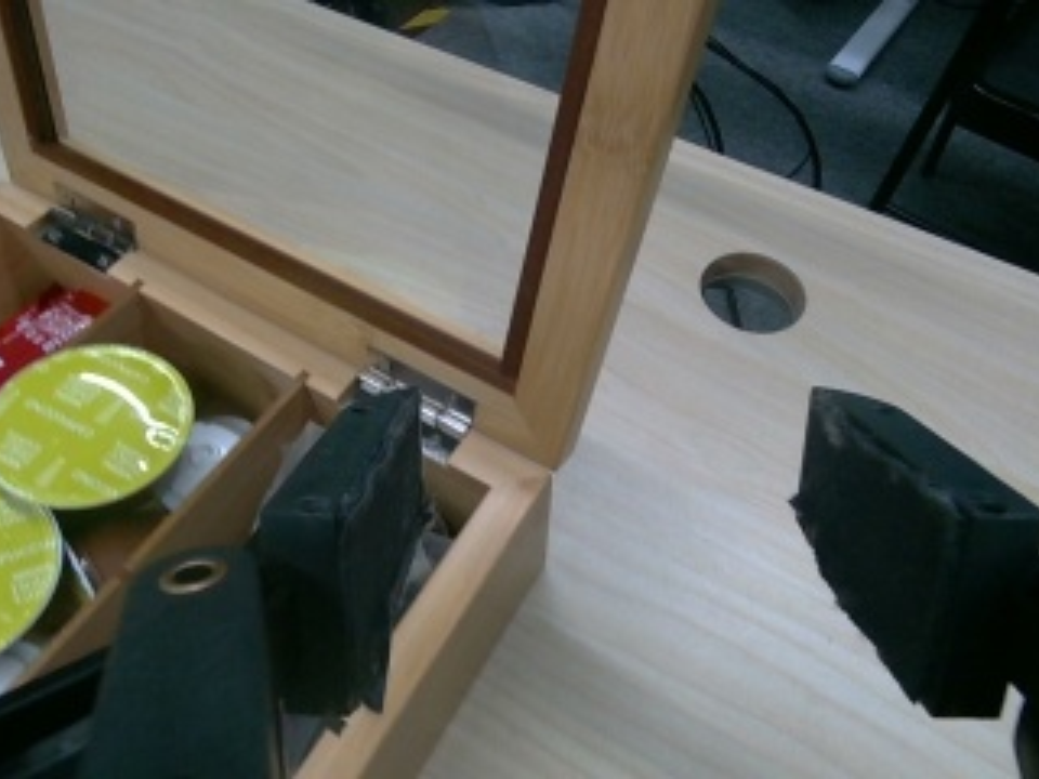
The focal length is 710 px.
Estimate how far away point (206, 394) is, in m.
0.257
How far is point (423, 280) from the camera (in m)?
0.200
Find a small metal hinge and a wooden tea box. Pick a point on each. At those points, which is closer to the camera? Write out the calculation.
Small metal hinge: at (79, 228), depth ≈ 24.2 cm
Wooden tea box: at (277, 316), depth ≈ 22.0 cm
Comparison: 22.0 < 24.2
Closer to the camera: wooden tea box
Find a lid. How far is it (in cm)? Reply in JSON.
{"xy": [319, 163], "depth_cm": 20.5}
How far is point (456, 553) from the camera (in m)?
0.182
